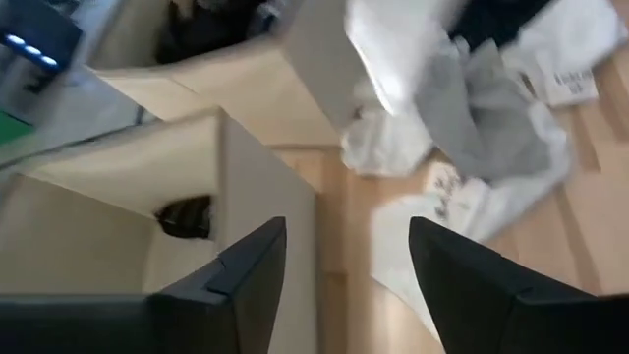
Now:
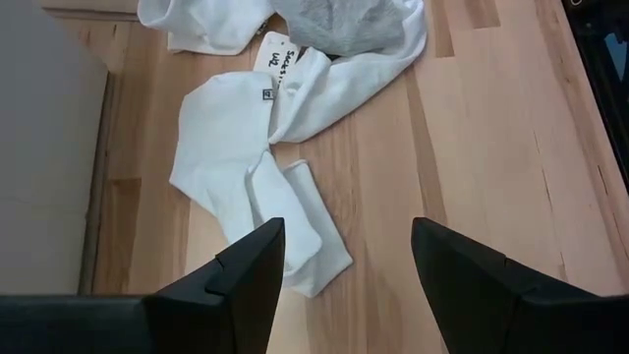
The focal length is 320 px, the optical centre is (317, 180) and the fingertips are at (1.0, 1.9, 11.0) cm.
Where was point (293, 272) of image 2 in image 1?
out of view
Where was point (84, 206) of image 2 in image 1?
[311, 289]
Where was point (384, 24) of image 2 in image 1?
[534, 156]
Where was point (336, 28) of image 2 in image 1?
[492, 160]
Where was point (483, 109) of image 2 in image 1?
out of view
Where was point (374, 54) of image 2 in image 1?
[527, 179]
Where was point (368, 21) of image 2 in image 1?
[519, 154]
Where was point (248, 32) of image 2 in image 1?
[415, 160]
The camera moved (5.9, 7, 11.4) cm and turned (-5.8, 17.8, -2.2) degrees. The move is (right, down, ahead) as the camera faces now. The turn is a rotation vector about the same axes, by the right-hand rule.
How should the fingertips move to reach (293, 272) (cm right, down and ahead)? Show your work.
In image 1: out of view, so can't triangulate
Depth ≈ 18.7 cm
Right of the camera = (x - centre x) · depth / focal length = (293 - 317) · 18.7 / 320 = -1.4 cm
Down from the camera = (y - centre y) · depth / focal length = (272 - 180) · 18.7 / 320 = 5.4 cm
From the fingertips = (right, down, depth) - fingertips = (-1.4, 5.4, 18.7) - (1.0, 1.9, 11.0) = (-2.4, 3.5, 7.7) cm
Between the fingers? no
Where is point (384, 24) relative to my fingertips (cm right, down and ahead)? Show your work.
In image 1: (534, 156)
Lens distortion: small
Without the rotation = (534, 156) rotated by (5.8, -17.8, 2.2) degrees = (413, 134)
Parallax in y = 134 - 24 = 110 px
Pixels from centre = 134 - 180 = -46 px
Depth = (focal length · move down - pixels from centre · move ahead) / parallax = (320 · 7 - (-46) · 11.4) / 110 = (2240 - (-524.4)) / 110 = 2764.4 / 110 = 25.1 cm
Right of the camera ≈ 5.4 cm
Down from the camera ≈ -12.4 cm
From the fingertips = (right, down, depth) - fingertips = (5.4, -12.4, 25.1) - (1.0, 1.9, 11.0) = (4.4, -14.3, 14.1) cm
Between the fingers? no
